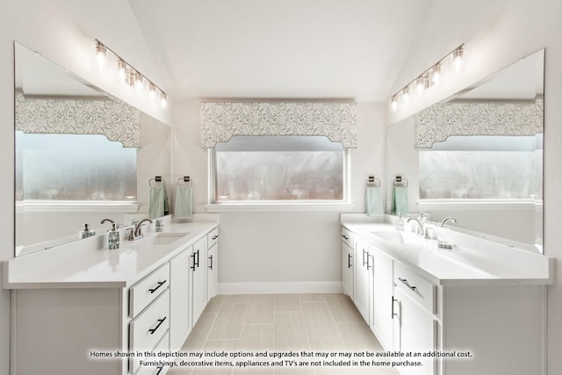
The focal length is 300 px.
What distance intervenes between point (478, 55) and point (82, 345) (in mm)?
2811

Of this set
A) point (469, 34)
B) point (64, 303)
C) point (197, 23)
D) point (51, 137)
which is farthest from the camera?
point (197, 23)

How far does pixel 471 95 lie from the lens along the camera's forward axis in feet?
6.66

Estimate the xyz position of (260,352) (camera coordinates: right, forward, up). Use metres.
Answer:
(-0.16, 2.31, -1.27)

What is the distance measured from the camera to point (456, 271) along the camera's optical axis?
1.54 metres

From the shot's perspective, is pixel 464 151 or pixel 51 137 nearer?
pixel 51 137

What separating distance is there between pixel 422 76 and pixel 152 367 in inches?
117

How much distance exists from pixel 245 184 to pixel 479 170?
95.6 inches

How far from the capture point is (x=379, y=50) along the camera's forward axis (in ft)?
9.44

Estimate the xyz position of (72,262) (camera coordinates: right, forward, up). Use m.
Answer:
(-1.22, 1.75, -0.44)

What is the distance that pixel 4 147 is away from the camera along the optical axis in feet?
4.62

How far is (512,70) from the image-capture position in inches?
67.0

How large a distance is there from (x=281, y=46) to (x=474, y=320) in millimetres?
2571

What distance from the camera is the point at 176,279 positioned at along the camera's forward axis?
6.95 feet

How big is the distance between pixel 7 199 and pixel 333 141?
9.46 ft

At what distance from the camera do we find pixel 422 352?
5.29 ft

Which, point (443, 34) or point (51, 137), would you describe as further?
point (443, 34)

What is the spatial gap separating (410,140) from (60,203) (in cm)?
287

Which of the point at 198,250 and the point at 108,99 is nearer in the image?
the point at 108,99

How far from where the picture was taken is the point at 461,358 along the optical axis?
144 centimetres

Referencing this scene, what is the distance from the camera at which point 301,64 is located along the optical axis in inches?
118

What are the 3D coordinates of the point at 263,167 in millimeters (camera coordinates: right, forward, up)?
(-210, 3684, 248)

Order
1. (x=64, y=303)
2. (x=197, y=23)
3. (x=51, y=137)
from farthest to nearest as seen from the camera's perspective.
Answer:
(x=197, y=23) > (x=51, y=137) > (x=64, y=303)
